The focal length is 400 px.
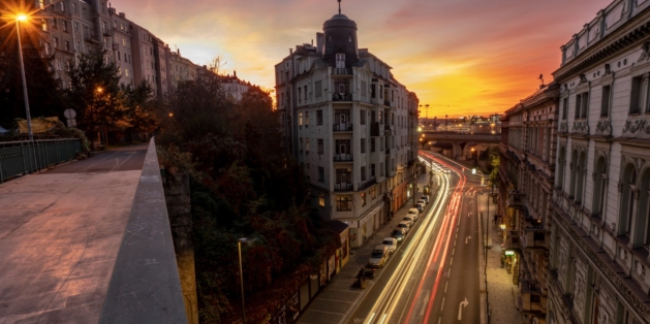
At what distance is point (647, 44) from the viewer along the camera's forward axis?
1043cm

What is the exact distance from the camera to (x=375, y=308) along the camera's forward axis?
27.6m

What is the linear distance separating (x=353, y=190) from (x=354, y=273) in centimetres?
878

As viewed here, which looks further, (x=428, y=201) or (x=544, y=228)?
(x=428, y=201)

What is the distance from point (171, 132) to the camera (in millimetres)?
33498

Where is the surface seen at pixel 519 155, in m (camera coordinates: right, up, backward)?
(16.56, 0.59, -32.47)

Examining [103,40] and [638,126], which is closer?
[638,126]

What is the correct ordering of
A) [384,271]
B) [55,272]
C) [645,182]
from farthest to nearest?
[384,271], [645,182], [55,272]

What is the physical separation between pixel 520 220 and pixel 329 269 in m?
16.1

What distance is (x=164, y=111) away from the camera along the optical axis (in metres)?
53.8

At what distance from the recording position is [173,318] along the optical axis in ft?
7.45

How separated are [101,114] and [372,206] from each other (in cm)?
2747

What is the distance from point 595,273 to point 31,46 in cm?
4169

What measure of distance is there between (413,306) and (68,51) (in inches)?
2344

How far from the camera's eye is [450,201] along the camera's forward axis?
214 feet

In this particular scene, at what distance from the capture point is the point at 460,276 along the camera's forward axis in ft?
109

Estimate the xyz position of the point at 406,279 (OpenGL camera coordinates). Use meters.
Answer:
(6.95, -9.90, -32.71)

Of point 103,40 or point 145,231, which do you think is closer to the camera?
point 145,231

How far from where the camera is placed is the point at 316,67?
135ft

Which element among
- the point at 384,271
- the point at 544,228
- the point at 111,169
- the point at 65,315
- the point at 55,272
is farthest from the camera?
the point at 384,271

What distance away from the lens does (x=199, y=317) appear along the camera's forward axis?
639 inches

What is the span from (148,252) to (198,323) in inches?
554

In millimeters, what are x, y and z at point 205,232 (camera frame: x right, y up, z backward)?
(-5559, -3387, -19605)
